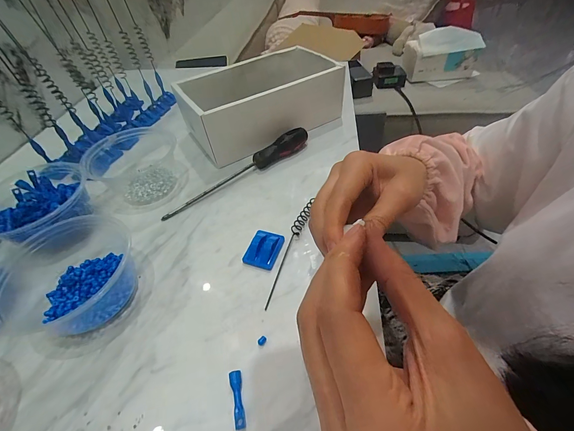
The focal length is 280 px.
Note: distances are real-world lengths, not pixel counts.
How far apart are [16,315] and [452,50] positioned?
93.6cm

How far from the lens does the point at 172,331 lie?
0.855ft

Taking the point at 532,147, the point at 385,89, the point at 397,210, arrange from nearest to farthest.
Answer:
the point at 397,210 → the point at 532,147 → the point at 385,89

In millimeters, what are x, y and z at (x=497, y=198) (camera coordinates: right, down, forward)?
(252, -20, 324)

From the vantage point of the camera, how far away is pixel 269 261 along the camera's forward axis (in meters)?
0.30

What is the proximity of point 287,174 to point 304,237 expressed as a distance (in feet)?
0.38

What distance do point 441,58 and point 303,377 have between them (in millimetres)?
793

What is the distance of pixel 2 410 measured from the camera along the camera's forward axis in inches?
8.95

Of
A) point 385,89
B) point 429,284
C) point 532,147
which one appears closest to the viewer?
point 532,147

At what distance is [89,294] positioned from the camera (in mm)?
280

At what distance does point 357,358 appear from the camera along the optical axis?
0.09m

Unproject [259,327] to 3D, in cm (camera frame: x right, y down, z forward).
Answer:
(-2.6, 10.3, 25.6)

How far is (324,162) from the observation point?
40.5 centimetres

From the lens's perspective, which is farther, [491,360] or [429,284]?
[429,284]

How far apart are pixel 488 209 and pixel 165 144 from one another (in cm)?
48.5

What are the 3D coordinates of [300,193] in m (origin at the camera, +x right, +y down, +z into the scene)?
(0.018, -0.030, 0.369)

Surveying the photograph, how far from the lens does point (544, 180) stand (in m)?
0.26

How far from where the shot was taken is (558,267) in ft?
0.66

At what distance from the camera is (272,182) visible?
0.39 m

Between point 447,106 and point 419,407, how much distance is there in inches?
28.68

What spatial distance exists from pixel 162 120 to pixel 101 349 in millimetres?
400

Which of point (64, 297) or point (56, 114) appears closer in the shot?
point (64, 297)

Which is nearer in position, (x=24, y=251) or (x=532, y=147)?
(x=532, y=147)
